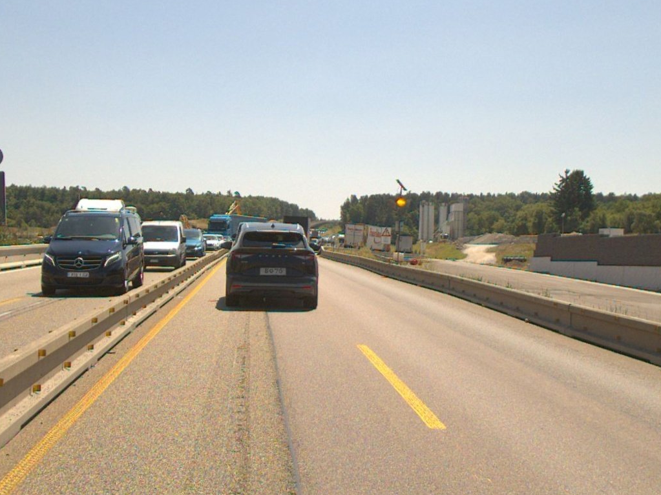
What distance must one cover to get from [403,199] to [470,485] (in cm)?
3544

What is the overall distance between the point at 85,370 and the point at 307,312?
9.24 m

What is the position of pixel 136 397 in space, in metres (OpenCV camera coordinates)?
(-1.75, 1.29, 9.35)

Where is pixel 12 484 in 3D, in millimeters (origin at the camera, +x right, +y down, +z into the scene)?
(-1902, 1352, 6185)

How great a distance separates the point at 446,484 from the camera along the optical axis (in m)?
6.25

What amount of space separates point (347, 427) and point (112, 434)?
1802mm

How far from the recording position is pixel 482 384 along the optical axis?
10.8m

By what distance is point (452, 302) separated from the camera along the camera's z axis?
24.6 metres

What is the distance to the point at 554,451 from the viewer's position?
24.7 ft

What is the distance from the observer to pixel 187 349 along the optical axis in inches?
514

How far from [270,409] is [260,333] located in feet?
21.2

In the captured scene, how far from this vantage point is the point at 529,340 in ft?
52.7

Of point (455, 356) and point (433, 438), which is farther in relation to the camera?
point (455, 356)

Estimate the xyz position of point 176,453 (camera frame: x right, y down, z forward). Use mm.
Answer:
(-1045, 1331, 7062)

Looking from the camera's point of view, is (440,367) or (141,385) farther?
(440,367)

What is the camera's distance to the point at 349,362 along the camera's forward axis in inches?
478

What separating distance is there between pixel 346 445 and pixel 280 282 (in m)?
11.8

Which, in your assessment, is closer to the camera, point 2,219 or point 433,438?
point 433,438

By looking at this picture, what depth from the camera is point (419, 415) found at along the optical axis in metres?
8.78

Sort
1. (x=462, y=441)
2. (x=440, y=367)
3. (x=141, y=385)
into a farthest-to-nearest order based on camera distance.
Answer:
(x=440, y=367) > (x=141, y=385) > (x=462, y=441)

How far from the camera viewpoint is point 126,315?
14.9 metres

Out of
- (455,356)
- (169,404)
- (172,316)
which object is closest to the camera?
(169,404)

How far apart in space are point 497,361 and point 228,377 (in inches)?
148
